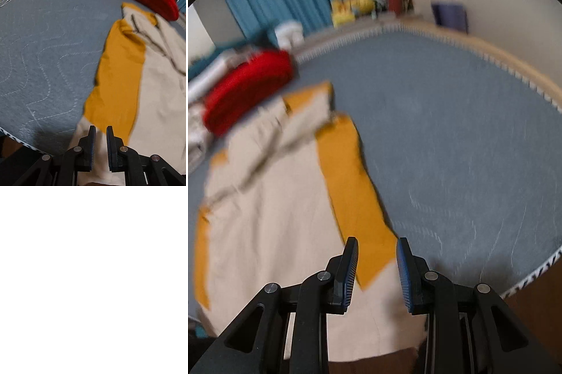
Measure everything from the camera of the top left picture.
1. please estimate depth for the grey bed @ [34, 53]
(in cm) No need to be exact. Just the number.
20
2. How far into the scene is pixel [60, 97], counting from the camera, in cm? No need to be exact. Just the number.
18
3. What's the camera's distance to pixel [173, 42], in cm? No need to be exact. Just the number.
37
4. Is pixel [150, 68] more distant from the camera than 42 centimetres? Write 1 for yes and 0 for no.
0
5. need distance the grey bed @ [34, 53] to pixel [173, 42]
(in cm) No need to be exact. Just the number.
58
